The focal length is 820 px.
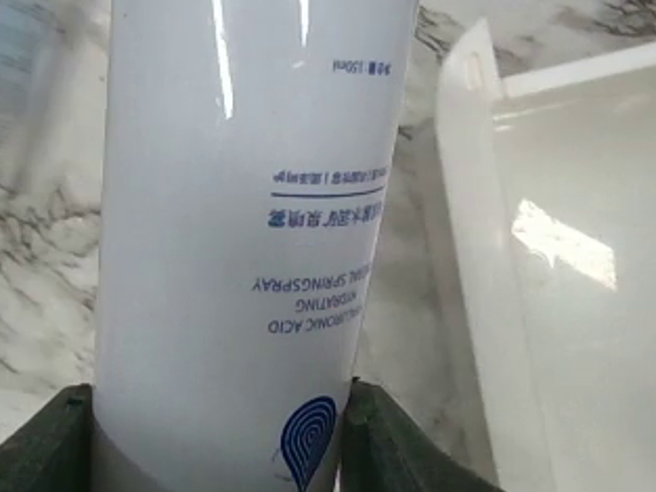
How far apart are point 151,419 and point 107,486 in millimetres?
17

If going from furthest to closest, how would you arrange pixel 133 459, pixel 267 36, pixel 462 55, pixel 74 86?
pixel 74 86 > pixel 462 55 > pixel 133 459 > pixel 267 36

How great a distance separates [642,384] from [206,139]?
0.224m

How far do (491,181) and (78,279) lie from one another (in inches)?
6.06

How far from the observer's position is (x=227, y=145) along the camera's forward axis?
0.104 m

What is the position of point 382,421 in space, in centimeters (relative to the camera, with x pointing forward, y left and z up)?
(12.1, -0.8, -2.6)

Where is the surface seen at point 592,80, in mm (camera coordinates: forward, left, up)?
(205, -63, 39)

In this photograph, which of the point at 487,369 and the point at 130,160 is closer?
the point at 130,160

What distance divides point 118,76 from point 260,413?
5.1 cm

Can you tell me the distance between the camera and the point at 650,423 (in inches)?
11.16

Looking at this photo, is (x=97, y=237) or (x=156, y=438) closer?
(x=156, y=438)

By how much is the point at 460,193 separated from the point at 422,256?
79 millimetres

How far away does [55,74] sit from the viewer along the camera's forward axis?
0.282 m

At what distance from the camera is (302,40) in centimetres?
10.2

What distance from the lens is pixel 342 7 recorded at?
0.337ft

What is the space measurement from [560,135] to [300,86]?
19.3cm

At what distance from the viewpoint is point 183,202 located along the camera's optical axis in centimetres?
10.7

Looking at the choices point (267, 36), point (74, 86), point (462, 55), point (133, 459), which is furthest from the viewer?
point (74, 86)

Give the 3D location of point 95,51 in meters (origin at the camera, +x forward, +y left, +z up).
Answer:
(0.281, 0.080, 0.067)

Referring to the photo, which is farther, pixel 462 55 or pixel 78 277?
pixel 78 277

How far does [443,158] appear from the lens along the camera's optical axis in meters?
0.205

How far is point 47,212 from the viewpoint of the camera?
11.19 inches

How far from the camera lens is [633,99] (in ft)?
0.910
